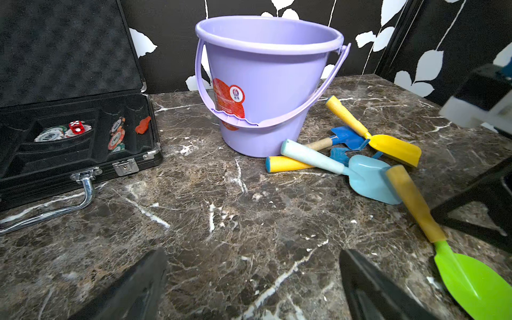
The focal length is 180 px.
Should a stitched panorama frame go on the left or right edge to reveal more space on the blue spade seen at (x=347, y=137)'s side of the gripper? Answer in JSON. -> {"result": "right"}
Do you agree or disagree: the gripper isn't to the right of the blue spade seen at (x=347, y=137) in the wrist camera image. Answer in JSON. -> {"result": "agree"}
